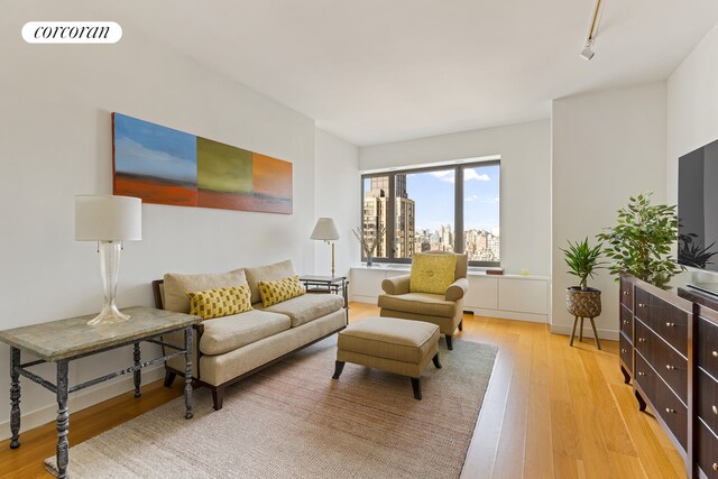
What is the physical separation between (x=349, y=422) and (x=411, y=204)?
4.35 meters

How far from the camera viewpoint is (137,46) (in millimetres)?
2545

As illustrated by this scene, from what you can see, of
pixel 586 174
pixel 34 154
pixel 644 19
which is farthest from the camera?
pixel 586 174

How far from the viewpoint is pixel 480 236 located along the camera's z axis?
5.20m

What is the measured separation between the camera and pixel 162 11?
2.30 metres

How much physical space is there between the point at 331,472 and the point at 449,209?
452 centimetres

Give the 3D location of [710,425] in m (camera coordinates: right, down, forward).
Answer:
(1.47, 0.78, 1.36)

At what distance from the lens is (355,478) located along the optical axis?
1.59 m

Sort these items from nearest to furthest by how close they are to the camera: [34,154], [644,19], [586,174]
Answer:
[34,154] → [644,19] → [586,174]

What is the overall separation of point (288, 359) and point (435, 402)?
57.5 inches

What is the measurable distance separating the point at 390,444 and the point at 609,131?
155 inches

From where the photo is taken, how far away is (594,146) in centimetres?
369

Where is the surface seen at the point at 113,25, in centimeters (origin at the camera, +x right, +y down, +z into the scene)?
(-180, -157, 238)

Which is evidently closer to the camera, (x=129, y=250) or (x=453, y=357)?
(x=129, y=250)

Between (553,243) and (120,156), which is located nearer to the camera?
(120,156)

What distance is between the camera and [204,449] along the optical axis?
1.81 metres

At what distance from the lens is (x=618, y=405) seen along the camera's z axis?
89.4 inches

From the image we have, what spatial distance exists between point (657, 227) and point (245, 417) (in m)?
3.29

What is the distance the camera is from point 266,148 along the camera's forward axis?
3770 millimetres

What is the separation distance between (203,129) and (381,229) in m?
3.66

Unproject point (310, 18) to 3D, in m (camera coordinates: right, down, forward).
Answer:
(-0.36, -1.62, 2.38)

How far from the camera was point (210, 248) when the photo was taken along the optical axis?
3135 millimetres

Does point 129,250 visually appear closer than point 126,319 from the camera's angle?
No
